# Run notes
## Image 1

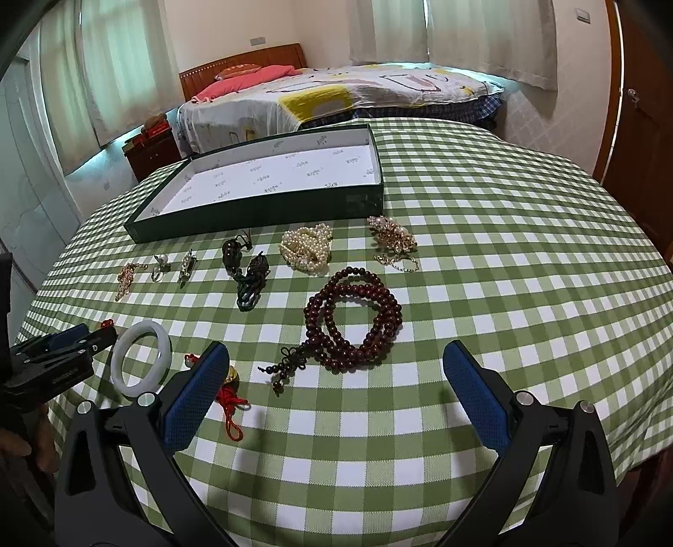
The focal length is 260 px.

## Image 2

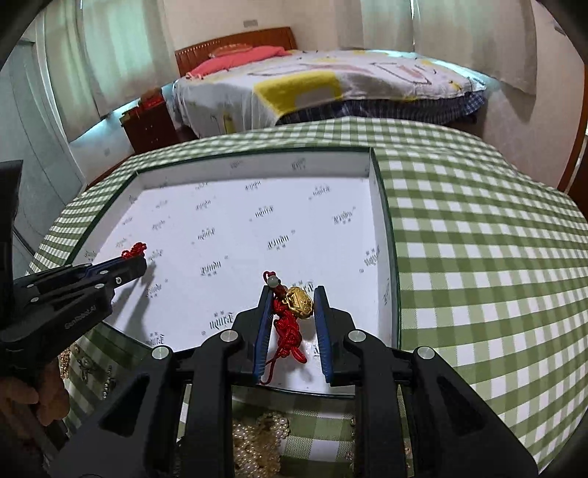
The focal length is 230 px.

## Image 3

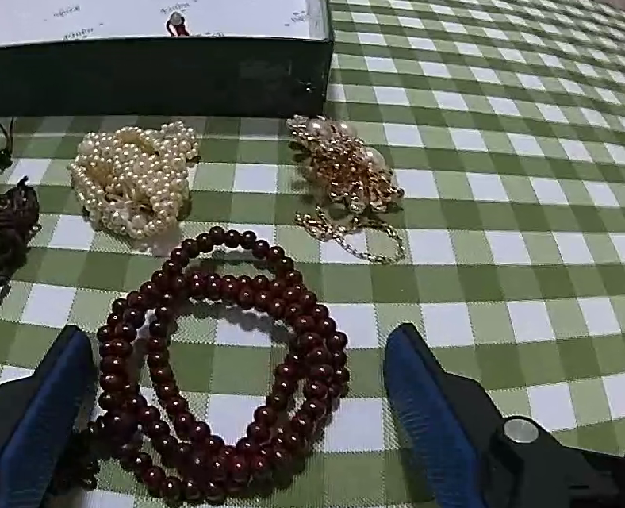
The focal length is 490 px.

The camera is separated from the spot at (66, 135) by 17.5 cm.
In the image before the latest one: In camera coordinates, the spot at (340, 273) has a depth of 15.6 cm.
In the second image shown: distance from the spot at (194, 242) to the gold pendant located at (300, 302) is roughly 12.5 cm
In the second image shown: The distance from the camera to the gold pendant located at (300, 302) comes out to 12.2 cm.
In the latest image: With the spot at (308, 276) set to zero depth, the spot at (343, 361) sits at -2.3 cm.
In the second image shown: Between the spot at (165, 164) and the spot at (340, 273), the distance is 26.0 cm.
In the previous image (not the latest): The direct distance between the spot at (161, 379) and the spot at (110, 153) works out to 267.2 cm.
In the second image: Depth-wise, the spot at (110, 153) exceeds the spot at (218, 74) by 43.7 cm.
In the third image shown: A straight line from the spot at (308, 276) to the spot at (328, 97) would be 9.5 cm long.
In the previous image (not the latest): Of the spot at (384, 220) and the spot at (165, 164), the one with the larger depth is the spot at (165, 164).
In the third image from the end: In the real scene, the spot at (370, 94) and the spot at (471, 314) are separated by 76.8 cm, point to point.
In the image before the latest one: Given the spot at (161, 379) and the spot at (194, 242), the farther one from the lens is the spot at (194, 242).
